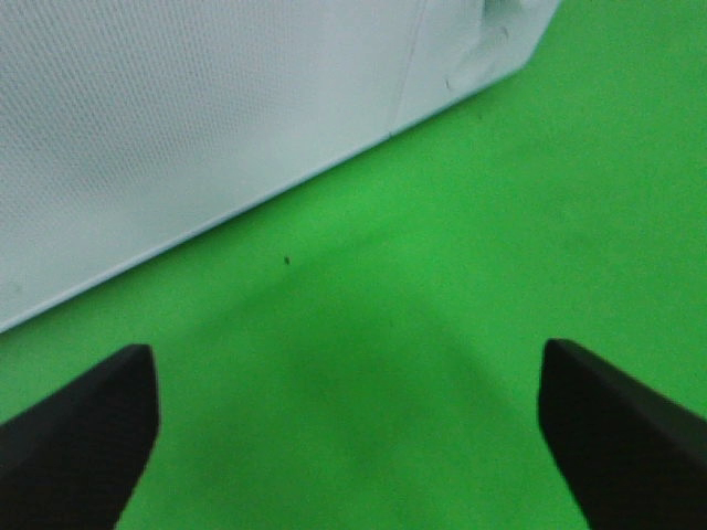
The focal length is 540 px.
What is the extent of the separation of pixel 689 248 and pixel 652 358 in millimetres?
62

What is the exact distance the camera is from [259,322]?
24.0cm

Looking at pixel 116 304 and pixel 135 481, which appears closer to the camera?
pixel 135 481

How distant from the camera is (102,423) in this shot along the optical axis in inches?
3.77

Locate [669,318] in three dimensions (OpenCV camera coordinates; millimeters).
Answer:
(143, 35, 248)

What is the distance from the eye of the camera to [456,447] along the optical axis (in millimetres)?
219

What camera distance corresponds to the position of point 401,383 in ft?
0.752

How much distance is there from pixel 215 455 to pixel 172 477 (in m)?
0.017

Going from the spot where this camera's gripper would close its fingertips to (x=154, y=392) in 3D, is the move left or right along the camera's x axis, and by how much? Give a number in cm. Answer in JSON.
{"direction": "left", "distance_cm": 4.3}

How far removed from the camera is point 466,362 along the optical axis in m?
0.235

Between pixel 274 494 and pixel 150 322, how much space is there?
89 millimetres

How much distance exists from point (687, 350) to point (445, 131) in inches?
6.01

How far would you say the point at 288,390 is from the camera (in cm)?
22.8

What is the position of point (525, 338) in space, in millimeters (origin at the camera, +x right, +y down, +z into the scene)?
(76, 43, 240)

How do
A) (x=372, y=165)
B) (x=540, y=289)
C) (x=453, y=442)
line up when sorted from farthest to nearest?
(x=372, y=165)
(x=540, y=289)
(x=453, y=442)

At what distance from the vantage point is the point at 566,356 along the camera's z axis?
0.109 meters

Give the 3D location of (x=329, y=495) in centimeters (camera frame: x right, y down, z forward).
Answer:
(-0.8, 9.7, 21.0)

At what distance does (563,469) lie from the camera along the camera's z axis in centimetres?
11.2

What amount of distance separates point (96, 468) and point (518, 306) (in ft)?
0.637

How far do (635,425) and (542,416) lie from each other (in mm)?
36

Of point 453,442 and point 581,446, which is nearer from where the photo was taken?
point 581,446

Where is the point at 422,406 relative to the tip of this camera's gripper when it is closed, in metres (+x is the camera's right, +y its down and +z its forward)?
(0.029, 0.037, 0.105)

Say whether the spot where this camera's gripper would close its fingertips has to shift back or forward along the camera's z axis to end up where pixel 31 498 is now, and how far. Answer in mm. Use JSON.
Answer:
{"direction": "back", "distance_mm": 46}

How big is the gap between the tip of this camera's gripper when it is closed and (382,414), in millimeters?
111

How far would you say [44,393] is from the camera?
224mm

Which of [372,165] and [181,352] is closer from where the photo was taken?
[181,352]

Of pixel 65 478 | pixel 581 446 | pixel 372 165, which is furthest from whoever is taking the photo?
pixel 372 165
